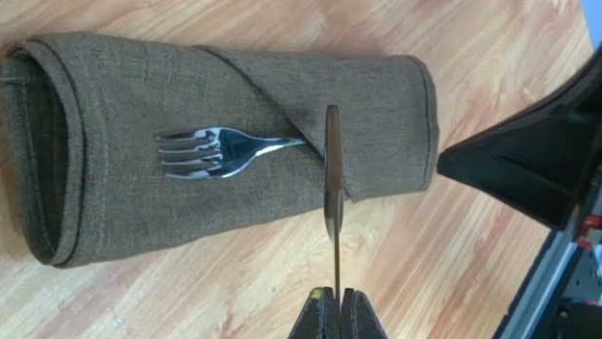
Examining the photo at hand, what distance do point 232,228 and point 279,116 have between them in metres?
0.063

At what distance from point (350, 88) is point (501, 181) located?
0.322 feet

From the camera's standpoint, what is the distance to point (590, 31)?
0.665m

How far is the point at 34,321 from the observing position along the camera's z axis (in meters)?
0.251

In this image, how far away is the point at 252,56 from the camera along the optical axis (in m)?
0.313

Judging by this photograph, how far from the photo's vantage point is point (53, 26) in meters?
0.263

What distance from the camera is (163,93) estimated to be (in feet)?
0.916

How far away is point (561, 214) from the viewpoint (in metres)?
0.326

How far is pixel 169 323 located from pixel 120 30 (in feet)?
0.437

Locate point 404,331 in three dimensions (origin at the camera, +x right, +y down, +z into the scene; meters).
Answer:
(0.071, 0.111, 0.417)

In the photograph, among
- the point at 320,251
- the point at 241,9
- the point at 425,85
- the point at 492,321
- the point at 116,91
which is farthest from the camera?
the point at 492,321

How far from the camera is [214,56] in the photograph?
0.978 feet

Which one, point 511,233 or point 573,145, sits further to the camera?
point 511,233

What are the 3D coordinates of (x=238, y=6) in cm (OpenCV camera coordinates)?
(-3.1, -8.2, 32.7)

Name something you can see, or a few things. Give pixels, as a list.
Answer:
- slim utensil (333, 163)

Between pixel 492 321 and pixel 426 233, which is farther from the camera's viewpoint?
pixel 492 321

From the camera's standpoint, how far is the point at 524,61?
1.771 feet

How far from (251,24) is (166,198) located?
0.112 metres
